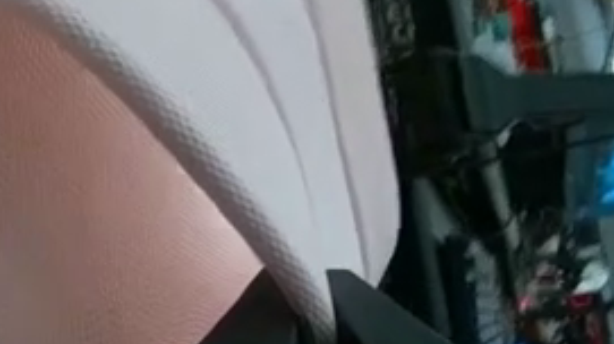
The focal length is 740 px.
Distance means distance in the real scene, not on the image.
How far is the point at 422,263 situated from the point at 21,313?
726 mm

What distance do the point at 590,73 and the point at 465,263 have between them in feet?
1.006

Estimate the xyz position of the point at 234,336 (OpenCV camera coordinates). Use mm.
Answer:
(-8, 18, 80)

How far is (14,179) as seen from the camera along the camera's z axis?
12.7 centimetres

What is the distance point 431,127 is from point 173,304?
441 millimetres

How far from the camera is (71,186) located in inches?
5.22

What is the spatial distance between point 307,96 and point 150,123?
45mm

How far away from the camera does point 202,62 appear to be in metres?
0.097

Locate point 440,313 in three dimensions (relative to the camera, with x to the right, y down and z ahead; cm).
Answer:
(14.5, 15.7, 83.1)

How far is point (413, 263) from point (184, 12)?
2.494ft

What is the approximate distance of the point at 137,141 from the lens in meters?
0.133

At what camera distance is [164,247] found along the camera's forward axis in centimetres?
14.0

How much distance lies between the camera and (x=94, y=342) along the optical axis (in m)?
0.137

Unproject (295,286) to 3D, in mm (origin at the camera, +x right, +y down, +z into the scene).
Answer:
(-2, 14, 90)

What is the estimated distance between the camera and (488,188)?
1.055m

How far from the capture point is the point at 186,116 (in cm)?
8.7

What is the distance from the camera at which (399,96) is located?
579 millimetres

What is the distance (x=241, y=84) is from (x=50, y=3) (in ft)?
0.096
